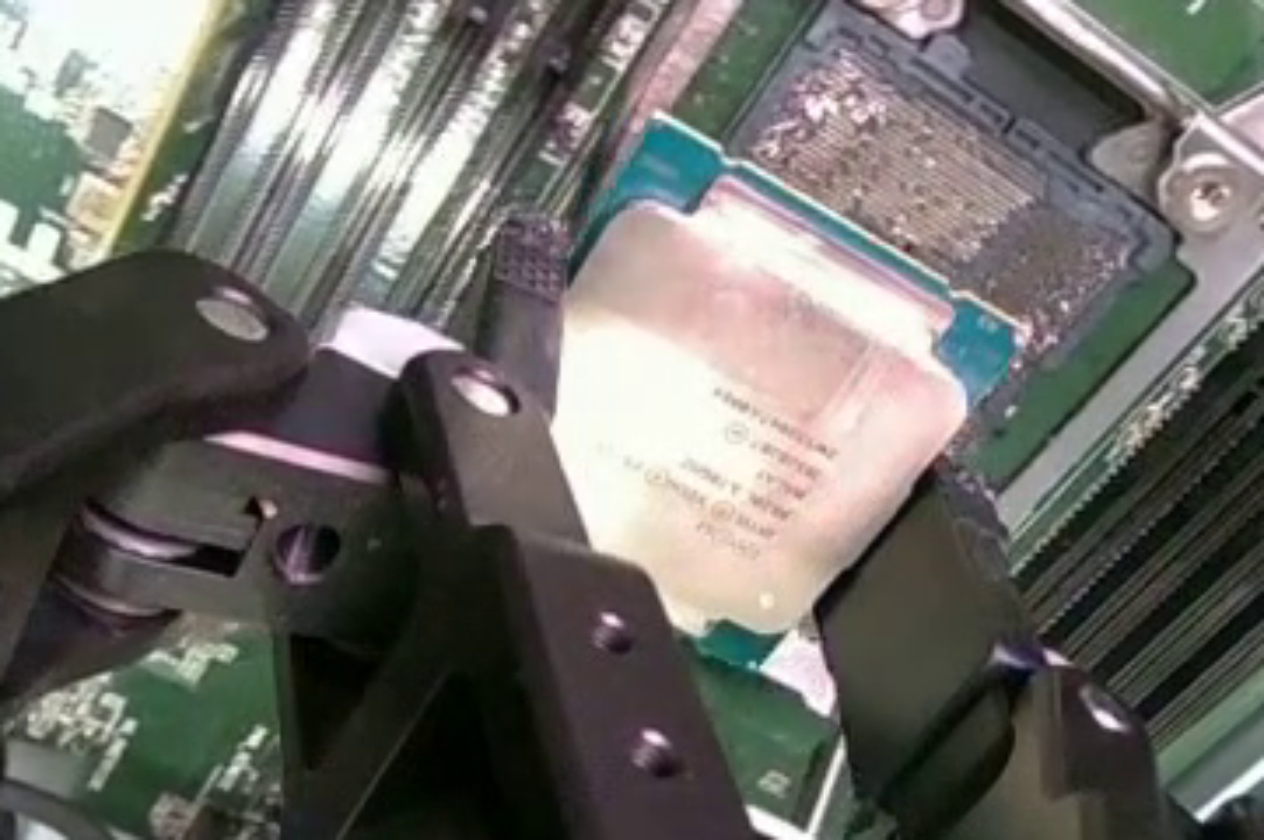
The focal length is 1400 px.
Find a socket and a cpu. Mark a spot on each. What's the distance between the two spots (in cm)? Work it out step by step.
Socket: at (968, 159), depth ≈ 16.1 cm
Cpu: at (758, 435), depth ≈ 14.4 cm
Offset in the image plane ≈ 4.2 cm
Depth offset = 16.1 - 14.4 = 1.7 cm
Straight-line distance = √(offset in the image plane² + depth offset²) = √(4.2² + 1.7²) = 4.5 cm
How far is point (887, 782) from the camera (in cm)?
13.1
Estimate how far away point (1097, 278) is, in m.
0.17
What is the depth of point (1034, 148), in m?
0.16
